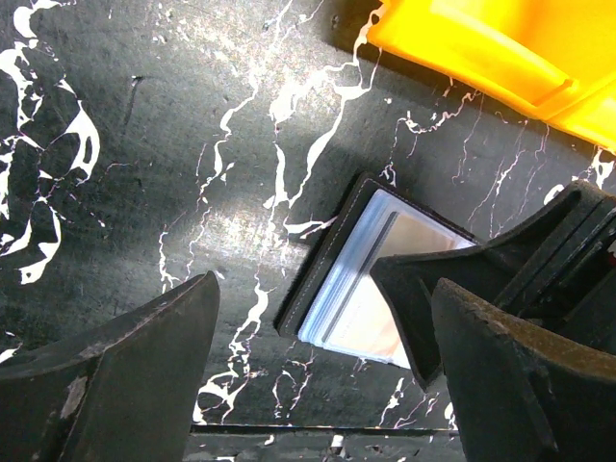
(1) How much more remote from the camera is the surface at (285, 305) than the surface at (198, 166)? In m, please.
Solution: 0.043 m
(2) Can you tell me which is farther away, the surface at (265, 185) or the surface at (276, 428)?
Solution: the surface at (276, 428)
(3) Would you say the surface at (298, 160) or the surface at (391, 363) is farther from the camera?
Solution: the surface at (391, 363)
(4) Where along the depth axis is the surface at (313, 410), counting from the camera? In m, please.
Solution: 0.273 m
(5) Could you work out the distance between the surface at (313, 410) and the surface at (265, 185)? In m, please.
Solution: 0.157 m
